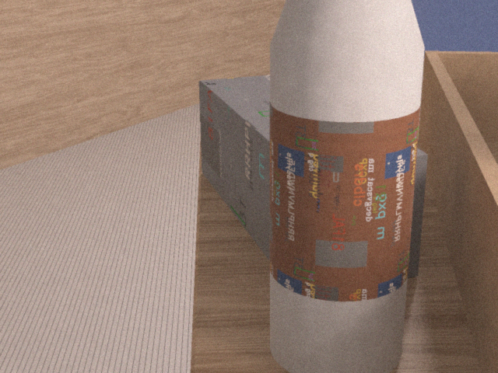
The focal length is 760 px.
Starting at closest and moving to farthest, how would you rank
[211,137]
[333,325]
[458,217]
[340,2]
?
[340,2] → [333,325] → [458,217] → [211,137]

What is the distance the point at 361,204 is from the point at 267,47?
13.712 ft

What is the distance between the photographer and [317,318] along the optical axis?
0.310m

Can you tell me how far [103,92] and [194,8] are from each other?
721mm

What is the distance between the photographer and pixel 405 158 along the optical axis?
29.2 centimetres

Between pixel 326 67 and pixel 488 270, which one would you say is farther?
pixel 488 270

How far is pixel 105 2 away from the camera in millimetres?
3307

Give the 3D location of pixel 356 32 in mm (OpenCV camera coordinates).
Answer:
(38, -55, 269)

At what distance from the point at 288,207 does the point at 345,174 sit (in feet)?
0.098

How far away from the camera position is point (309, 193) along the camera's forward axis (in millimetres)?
292

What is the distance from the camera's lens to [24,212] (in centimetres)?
262.3

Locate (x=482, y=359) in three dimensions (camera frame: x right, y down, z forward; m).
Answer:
(0.101, 0.075, 0.327)

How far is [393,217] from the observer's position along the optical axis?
0.977ft

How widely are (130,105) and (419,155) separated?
3.268 m

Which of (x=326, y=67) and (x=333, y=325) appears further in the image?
(x=333, y=325)

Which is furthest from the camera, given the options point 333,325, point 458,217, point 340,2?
point 458,217

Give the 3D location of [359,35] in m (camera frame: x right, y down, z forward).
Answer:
(0.039, -0.054, 0.269)

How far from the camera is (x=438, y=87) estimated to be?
0.513 meters

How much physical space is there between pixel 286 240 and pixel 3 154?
2.904 meters

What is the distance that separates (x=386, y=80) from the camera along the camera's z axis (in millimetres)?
274

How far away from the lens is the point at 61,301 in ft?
6.697

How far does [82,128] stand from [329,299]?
10.350 ft
